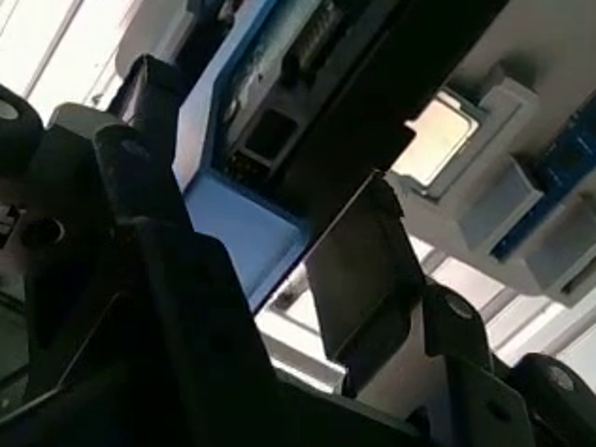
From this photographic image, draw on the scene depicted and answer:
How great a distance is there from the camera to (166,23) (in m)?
0.244

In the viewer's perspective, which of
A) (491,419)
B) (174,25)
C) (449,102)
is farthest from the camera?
(449,102)

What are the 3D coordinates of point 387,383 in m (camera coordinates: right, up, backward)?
(0.013, -0.023, -0.112)

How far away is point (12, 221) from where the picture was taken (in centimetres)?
9.7

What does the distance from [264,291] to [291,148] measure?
2.4cm

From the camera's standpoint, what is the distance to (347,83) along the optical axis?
11.5 centimetres

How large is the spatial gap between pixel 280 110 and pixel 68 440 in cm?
6.4

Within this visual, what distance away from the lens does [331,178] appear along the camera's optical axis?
0.397 ft

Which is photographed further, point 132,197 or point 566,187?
point 566,187

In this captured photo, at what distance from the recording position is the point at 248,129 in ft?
0.389

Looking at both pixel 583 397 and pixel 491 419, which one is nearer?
pixel 491 419

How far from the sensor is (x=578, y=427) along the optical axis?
112 mm

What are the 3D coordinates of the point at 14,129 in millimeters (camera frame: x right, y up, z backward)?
(-38, 13, -97)

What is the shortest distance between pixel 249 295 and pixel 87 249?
31 mm

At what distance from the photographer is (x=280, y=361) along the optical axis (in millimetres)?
358

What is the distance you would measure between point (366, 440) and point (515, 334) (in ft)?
0.934

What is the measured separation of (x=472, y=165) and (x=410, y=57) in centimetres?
18.0

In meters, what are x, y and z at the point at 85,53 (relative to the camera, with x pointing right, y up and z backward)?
(-0.079, 0.063, -0.269)

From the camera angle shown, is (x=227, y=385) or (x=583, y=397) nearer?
(x=227, y=385)

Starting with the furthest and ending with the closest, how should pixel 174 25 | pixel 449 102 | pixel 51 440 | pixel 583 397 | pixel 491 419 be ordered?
pixel 449 102
pixel 174 25
pixel 583 397
pixel 491 419
pixel 51 440

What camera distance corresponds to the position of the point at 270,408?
76 mm

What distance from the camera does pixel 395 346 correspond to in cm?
11.7
